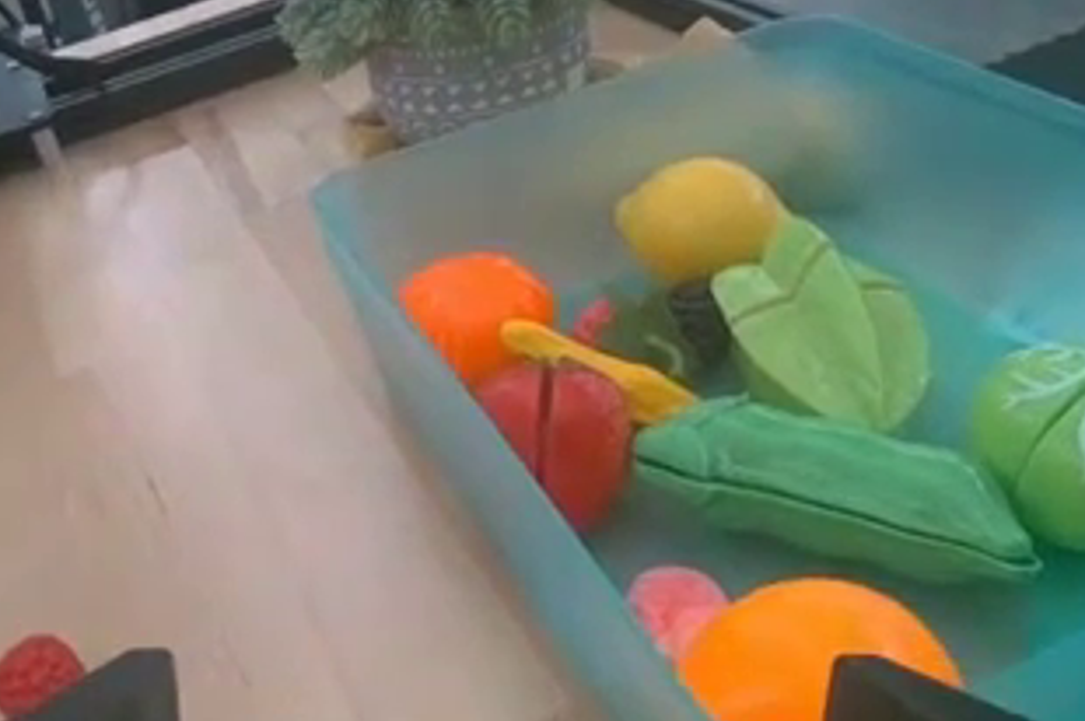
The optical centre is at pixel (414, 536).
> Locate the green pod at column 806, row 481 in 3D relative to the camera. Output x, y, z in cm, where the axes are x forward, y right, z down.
(27.1, 9.5, -1.0)
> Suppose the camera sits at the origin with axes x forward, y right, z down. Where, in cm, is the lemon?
(35.7, 9.1, -9.6)
